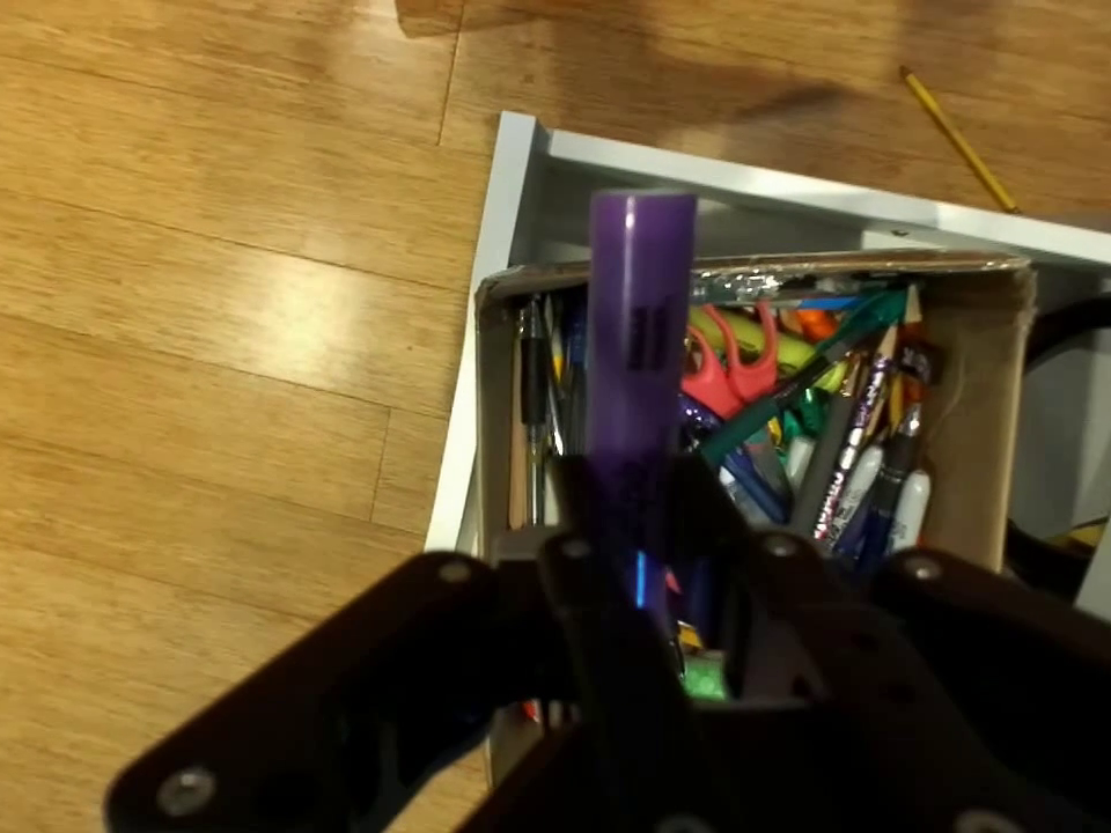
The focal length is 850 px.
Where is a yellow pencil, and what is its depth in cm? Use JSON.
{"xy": [911, 79], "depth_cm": 80.9}
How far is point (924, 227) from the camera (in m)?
0.399
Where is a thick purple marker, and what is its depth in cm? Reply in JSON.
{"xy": [642, 223], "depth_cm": 14.4}
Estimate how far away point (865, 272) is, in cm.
35.3
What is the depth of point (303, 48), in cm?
88.9
